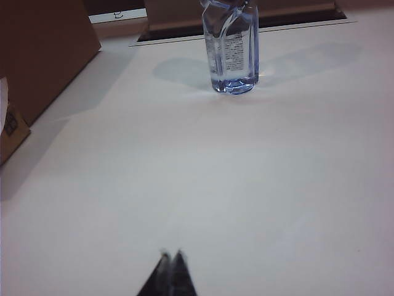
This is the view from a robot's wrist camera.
am i left of the brown cardboard box at (x=43, y=50)
True or false?
false
find the forward offset of the brown cardboard box at (x=43, y=50) from the fingertips along the gripper's axis
about 13.3 inches
